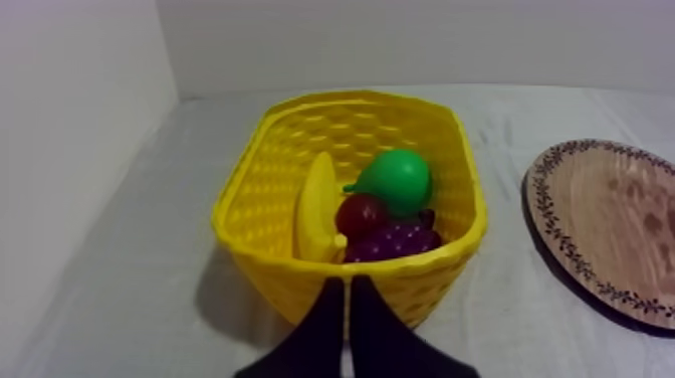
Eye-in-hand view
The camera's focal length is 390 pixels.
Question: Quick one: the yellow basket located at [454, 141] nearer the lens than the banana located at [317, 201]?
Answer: Yep

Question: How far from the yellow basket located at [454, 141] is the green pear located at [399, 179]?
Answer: ~6.3 centimeters

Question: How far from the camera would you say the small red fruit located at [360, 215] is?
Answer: ~35.0 centimeters

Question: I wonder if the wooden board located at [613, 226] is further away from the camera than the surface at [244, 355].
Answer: Yep

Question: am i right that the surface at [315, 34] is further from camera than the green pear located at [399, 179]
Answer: Yep

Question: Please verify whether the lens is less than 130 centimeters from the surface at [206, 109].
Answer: Yep

